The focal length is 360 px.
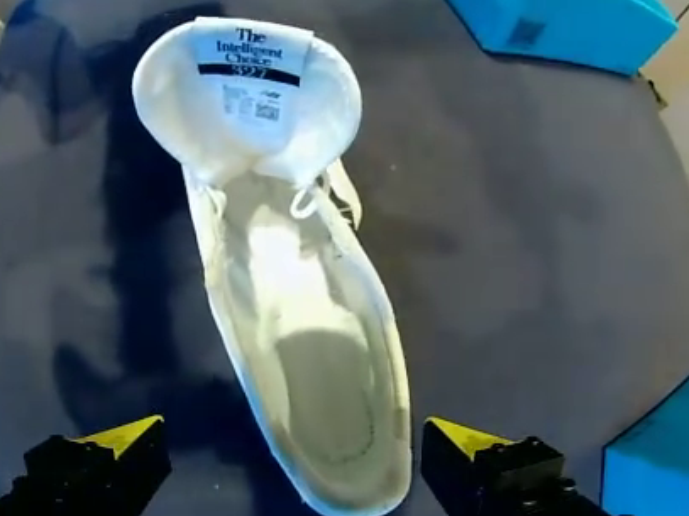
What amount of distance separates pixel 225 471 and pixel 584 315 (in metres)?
0.32

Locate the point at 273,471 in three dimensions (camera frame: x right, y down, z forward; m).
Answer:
(-0.046, 0.148, 0.213)

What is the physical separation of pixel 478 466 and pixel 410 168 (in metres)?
0.24

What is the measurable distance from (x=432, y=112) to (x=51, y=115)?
0.38m

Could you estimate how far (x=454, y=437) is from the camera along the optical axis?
0.287ft

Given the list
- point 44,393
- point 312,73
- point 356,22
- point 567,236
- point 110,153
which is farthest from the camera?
point 356,22

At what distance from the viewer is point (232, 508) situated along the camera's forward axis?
203mm

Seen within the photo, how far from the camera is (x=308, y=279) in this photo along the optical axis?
21.7 cm

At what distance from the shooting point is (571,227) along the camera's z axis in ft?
0.92

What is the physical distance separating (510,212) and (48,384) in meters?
0.41

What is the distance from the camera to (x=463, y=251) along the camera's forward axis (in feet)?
0.86

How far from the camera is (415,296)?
251mm

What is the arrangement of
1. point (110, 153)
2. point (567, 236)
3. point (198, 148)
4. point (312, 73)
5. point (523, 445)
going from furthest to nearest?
point (567, 236) > point (110, 153) > point (198, 148) > point (312, 73) > point (523, 445)

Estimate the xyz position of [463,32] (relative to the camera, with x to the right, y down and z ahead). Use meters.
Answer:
(0.139, -0.250, 0.324)

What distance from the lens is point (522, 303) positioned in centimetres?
25.9

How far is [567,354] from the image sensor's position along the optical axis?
253 mm

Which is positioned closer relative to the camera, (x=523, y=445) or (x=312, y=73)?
(x=523, y=445)

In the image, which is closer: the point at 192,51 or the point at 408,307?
the point at 192,51

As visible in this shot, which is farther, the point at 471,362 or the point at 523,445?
the point at 471,362

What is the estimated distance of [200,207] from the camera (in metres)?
0.15

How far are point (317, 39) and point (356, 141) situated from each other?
0.18 meters

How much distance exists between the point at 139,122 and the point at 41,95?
17.7cm

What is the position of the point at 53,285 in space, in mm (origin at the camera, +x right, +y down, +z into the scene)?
(-242, 17, 226)
